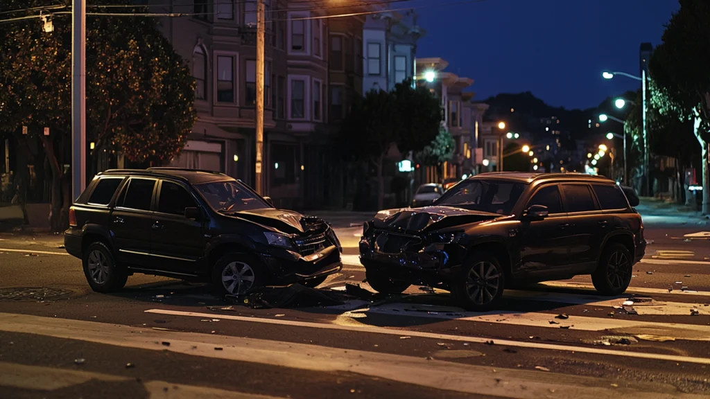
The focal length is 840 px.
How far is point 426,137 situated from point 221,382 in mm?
40381

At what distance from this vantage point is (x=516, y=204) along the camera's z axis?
1151cm

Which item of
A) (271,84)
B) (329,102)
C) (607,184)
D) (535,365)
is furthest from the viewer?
(329,102)

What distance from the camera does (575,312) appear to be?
35.7 feet

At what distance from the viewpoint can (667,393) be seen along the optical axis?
22.3 feet

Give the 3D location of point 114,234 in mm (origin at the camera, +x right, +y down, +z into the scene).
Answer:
(-3585, 522, 12461)

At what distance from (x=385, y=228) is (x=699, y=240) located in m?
14.7

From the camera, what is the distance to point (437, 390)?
6770 mm

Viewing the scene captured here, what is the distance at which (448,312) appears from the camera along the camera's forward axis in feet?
35.2

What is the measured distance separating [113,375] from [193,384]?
0.77 metres

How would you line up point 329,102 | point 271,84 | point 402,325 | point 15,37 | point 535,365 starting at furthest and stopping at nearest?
point 329,102 > point 271,84 > point 15,37 > point 402,325 > point 535,365

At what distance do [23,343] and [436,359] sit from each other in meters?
4.15

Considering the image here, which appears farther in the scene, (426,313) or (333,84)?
(333,84)

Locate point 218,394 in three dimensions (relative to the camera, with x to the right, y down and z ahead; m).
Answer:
(-1.07, 1.53, 6.53)

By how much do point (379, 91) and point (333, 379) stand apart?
4183 centimetres

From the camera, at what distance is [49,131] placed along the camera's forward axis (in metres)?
25.2

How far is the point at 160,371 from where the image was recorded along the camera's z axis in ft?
23.8

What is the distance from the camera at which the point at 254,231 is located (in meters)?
11.5

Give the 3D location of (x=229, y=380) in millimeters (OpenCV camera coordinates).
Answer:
(-1047, 1517, 6984)

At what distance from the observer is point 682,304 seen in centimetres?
1153

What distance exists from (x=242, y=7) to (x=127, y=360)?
96.6ft

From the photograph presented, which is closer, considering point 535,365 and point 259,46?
point 535,365
